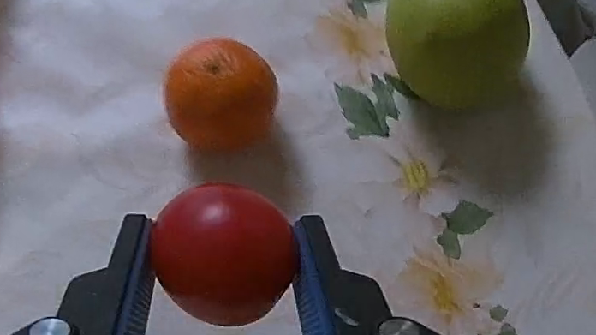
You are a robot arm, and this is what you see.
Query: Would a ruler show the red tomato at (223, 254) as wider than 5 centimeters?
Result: No.
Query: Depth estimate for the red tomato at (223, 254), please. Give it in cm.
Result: 10.0 centimeters.
